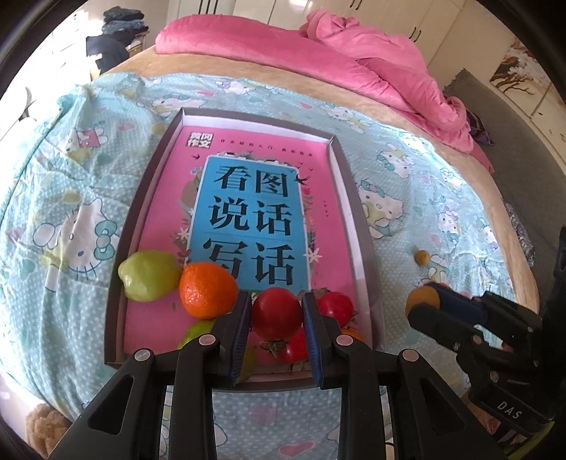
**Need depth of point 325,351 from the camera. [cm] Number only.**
7.4

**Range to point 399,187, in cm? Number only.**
34.1

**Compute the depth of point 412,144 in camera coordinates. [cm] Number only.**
47.1

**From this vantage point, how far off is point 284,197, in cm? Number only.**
23.9

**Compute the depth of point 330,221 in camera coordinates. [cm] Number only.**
24.1

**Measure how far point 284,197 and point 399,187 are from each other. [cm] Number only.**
24.0

